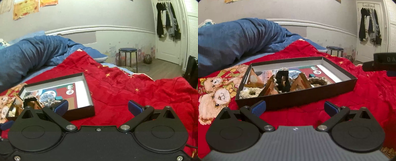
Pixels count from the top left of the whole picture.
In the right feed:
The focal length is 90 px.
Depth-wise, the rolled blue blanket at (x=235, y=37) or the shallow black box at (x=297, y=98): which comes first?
shallow black box
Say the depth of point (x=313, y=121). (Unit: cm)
16.8
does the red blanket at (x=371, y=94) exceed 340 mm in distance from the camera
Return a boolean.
False
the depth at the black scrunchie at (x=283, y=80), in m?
0.221
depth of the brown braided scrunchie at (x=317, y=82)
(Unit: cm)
27.3
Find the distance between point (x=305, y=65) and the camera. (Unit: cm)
38.9
